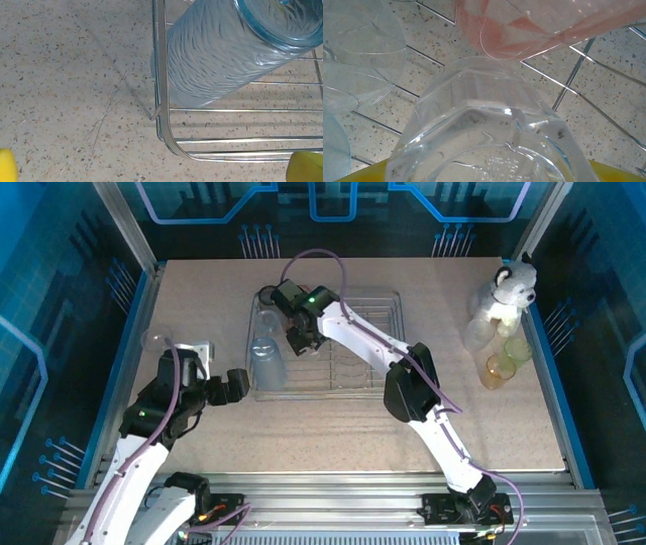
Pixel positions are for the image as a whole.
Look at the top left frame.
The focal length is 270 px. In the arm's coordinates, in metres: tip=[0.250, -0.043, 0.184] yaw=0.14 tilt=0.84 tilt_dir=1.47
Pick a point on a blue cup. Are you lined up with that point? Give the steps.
Blue cup: at (244, 30)
Where the gripper would land, going straight down: (103, 161)
Gap right in the picture ~ 0.055 m
Gap up in the picture ~ 0.065 m
Picture right, in the arm's axes = (cos(yaw), sin(yaw)) = (cos(0.14), sin(0.14)) = (0.990, 0.140)
Picture up, in the arm's axes = (-sin(yaw), cos(yaw)) = (-0.140, 0.990)
Move = gap right * picture right + gap up * picture up = 0.055 * (0.990, 0.140) + 0.065 * (-0.140, 0.990) = (0.045, 0.072) m
Target = tip + move = (0.250, -0.043) + (0.045, 0.072) = (0.295, 0.029) m
Length of the move = sqrt(0.045**2 + 0.072**2) = 0.085 m
Lined up (within 0.02 m)? 0.085 >= 0.02, so no
